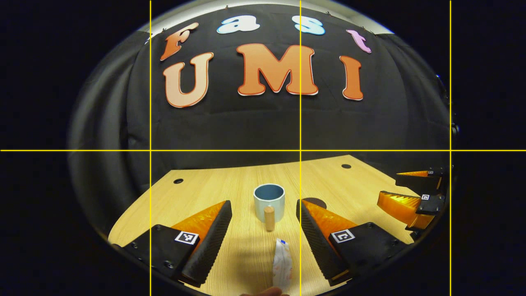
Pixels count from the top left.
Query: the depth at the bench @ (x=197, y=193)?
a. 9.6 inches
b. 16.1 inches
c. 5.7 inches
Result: b.
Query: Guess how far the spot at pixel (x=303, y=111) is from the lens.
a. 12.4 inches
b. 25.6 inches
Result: b.
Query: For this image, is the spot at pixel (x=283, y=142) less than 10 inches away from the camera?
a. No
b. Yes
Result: a.
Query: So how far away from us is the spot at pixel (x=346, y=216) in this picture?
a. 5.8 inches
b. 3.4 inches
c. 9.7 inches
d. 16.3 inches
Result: c.
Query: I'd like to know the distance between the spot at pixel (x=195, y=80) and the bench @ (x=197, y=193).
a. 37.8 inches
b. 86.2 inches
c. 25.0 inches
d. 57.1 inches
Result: c.
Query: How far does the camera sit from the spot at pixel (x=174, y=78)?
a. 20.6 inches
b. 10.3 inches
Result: a.
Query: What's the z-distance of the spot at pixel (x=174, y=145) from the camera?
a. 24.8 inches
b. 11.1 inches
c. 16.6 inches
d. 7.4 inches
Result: a.
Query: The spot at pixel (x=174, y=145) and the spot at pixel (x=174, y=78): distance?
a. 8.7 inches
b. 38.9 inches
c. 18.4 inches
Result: c.
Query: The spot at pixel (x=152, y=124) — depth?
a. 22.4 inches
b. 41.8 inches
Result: a.
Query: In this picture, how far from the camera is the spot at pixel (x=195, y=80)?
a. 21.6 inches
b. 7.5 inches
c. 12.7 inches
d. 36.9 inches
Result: a.
